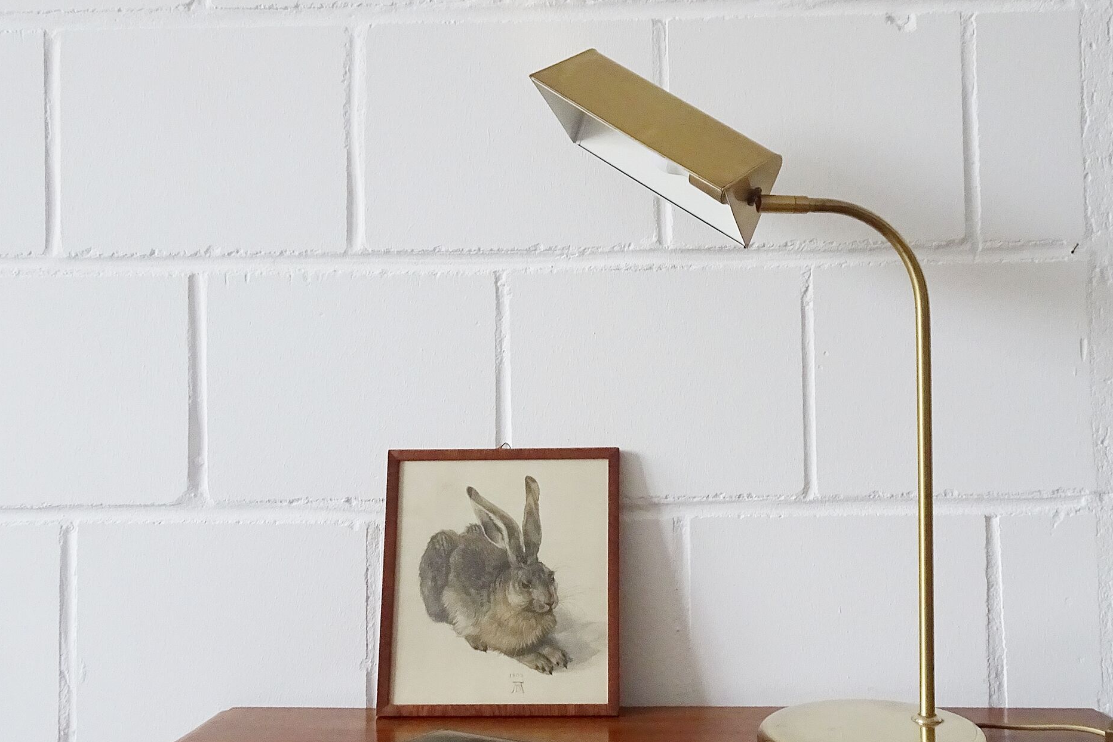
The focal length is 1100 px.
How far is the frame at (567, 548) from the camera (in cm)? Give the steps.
Edge pixels: (500, 447), (500, 714)
Actual size ≈ 22.0 cm
Apparent size = 714 - 447 = 267 px
Distance = focal length × actual size / apparent size = 1100 × 22.0 / 267 = 90.6 cm
